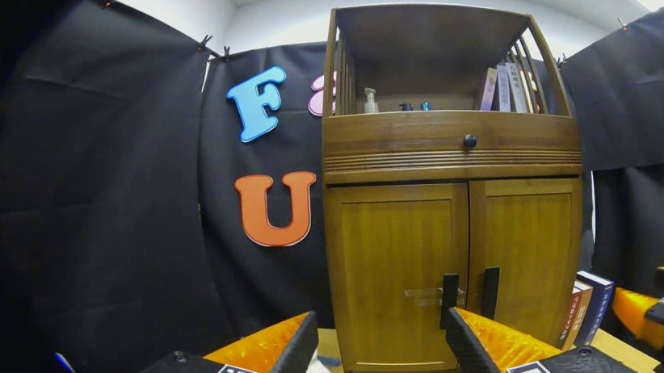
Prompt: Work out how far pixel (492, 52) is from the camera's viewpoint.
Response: 623 millimetres

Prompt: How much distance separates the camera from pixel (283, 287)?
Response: 904 millimetres

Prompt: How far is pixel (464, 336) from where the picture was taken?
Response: 97 millimetres

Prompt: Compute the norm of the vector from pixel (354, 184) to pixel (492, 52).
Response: 703 millimetres

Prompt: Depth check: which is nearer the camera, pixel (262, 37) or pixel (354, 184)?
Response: pixel (354, 184)

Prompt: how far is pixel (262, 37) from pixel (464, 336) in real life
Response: 1373 millimetres

